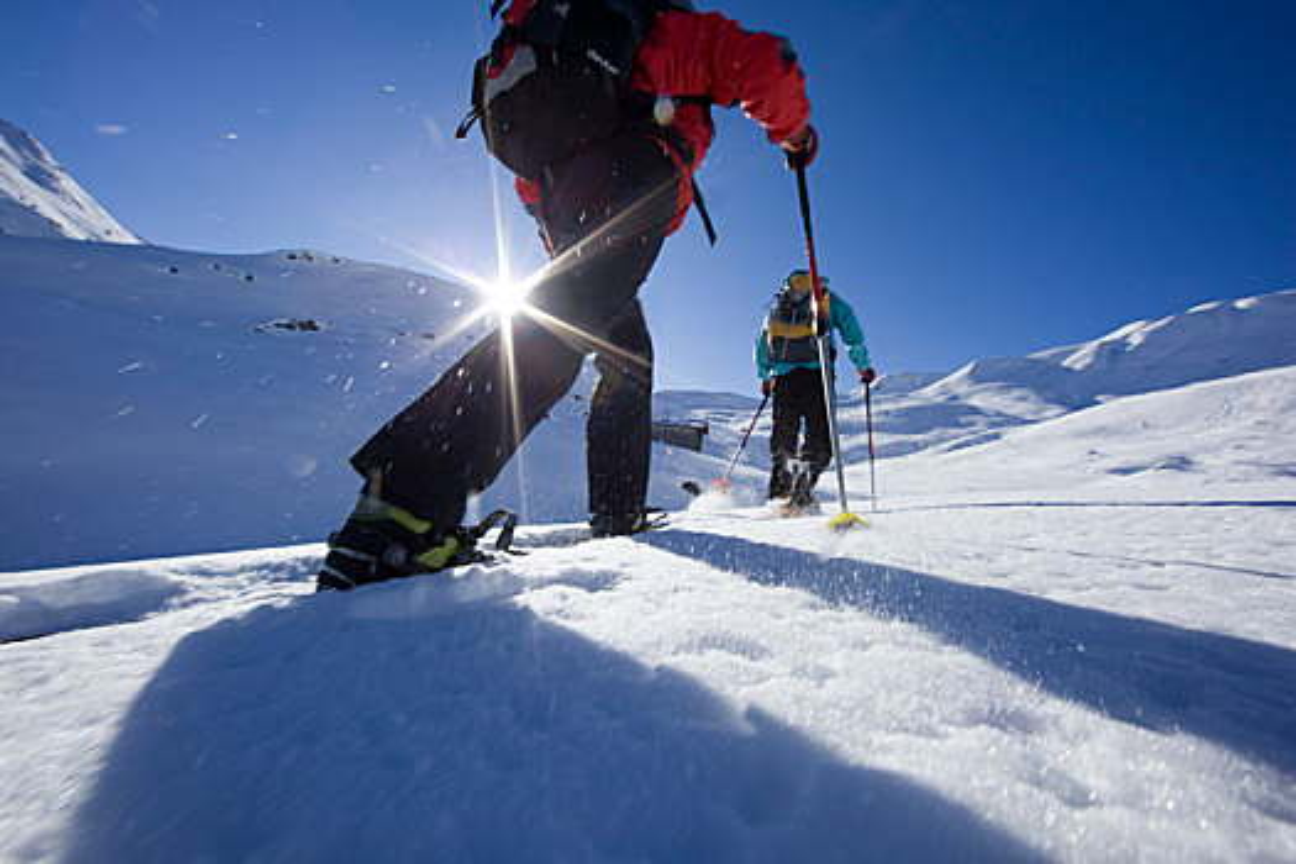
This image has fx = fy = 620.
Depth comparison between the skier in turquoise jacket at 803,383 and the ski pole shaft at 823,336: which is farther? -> skier in turquoise jacket
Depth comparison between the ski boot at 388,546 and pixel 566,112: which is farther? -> pixel 566,112
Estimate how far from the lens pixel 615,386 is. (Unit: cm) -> 191.5
